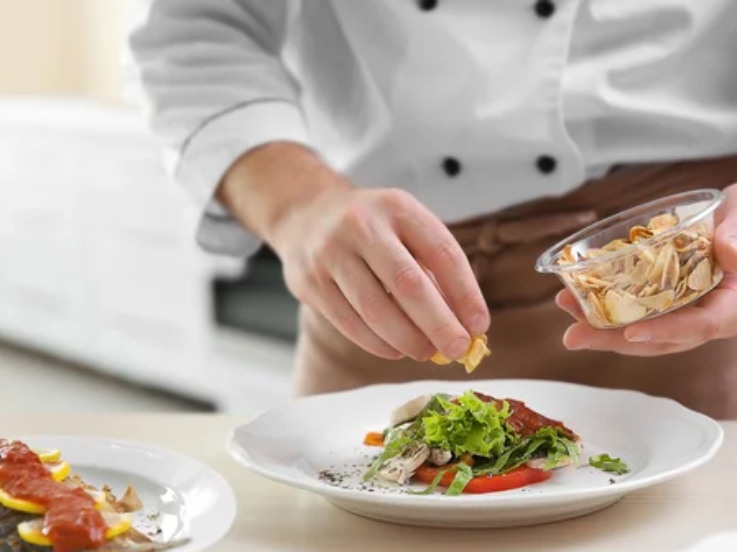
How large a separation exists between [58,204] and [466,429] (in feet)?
13.1

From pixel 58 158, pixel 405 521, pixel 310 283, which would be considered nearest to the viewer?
pixel 405 521

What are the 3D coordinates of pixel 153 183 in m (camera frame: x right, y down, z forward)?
(-0.71, -0.31, 4.18)

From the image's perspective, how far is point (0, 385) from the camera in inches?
185

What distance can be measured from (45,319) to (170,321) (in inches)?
40.2

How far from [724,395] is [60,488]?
0.78m

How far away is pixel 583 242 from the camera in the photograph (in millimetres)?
1039

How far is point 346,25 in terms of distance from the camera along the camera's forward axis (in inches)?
54.9

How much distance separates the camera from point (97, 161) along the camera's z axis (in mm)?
4417

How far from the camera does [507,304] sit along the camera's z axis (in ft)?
4.46

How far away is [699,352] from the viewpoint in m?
1.32

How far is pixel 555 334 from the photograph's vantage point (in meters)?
1.34

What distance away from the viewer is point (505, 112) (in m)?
1.30

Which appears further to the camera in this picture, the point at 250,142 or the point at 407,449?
the point at 250,142

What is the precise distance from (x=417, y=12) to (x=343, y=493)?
0.63m

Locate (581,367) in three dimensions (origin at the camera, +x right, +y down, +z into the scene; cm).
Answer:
(23, 10, 134)

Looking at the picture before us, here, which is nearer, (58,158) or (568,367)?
(568,367)

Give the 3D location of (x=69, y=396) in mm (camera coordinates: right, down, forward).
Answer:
(-1053, 427, 4478)

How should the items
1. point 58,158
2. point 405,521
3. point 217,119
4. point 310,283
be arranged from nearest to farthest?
1. point 405,521
2. point 310,283
3. point 217,119
4. point 58,158

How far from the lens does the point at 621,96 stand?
1300 mm

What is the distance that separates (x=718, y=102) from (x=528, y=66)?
0.23 m

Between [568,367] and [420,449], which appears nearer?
[420,449]

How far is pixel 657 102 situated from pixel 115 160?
3230 mm
